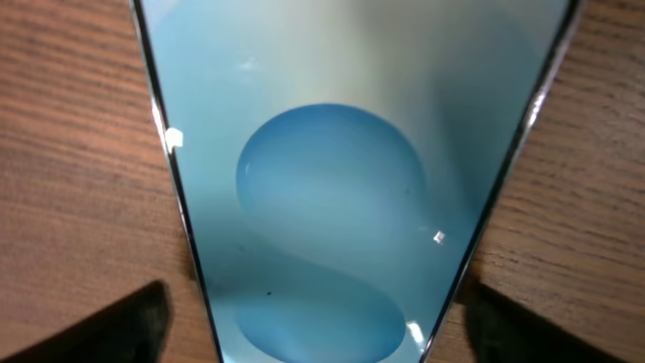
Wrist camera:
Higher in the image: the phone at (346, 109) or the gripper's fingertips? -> In the image, the phone at (346, 109) appears higher than the gripper's fingertips.
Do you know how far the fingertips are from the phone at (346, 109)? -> Close to 5.7 centimetres.
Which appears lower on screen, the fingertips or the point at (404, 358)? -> The point at (404, 358) is lower in the image.
